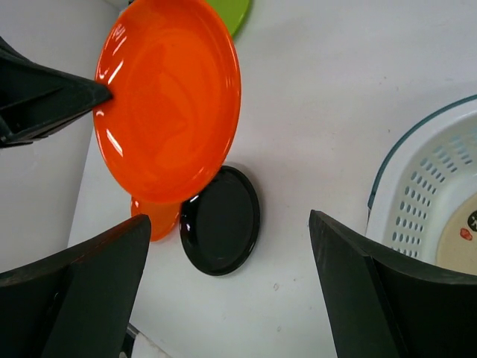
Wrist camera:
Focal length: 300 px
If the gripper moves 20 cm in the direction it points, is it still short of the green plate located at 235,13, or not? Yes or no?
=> Yes
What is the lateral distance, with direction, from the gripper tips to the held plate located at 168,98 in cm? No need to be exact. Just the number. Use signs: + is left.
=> 5
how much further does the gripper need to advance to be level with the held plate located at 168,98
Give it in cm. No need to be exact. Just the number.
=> 10
